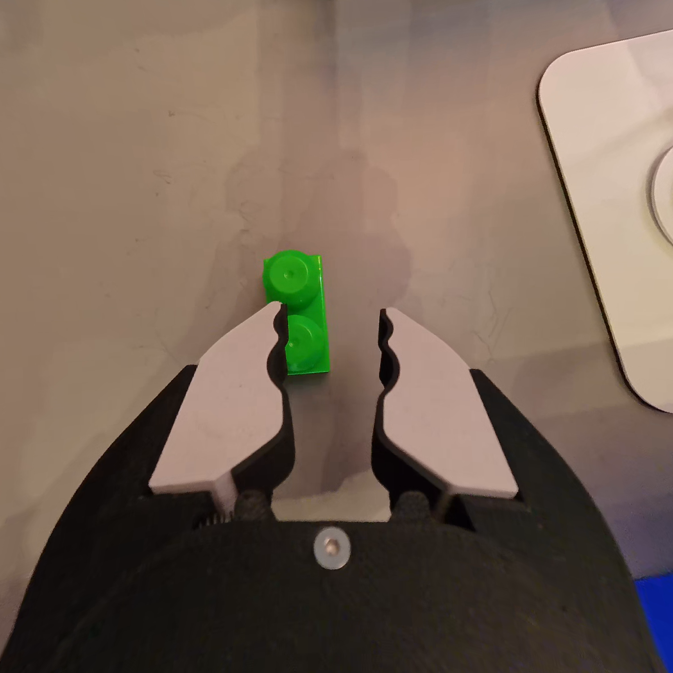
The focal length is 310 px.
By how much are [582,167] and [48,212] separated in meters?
0.327

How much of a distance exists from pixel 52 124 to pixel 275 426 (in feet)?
0.838

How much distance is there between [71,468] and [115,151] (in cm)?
19.1

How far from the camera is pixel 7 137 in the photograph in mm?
191

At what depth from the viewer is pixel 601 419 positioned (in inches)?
7.18

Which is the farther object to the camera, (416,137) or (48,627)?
(416,137)

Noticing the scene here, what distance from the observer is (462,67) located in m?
0.197

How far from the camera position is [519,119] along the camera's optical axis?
0.640ft

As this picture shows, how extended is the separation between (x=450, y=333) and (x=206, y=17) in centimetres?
25.7

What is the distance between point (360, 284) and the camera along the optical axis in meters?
0.188

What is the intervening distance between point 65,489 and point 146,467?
6.63 inches

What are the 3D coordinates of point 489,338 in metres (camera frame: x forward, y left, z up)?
(0.186, -0.090, 0.000)

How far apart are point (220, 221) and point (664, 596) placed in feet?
1.002

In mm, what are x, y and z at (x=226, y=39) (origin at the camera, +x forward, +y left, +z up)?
(197, 71, 194)

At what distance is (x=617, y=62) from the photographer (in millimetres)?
194

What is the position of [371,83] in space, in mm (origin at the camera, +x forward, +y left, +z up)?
(196, -22, 162)

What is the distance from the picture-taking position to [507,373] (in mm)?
184

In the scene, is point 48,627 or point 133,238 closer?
point 48,627

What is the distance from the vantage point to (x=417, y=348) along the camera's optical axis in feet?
0.335

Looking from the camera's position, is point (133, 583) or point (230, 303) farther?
point (230, 303)

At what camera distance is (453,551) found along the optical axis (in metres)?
0.051
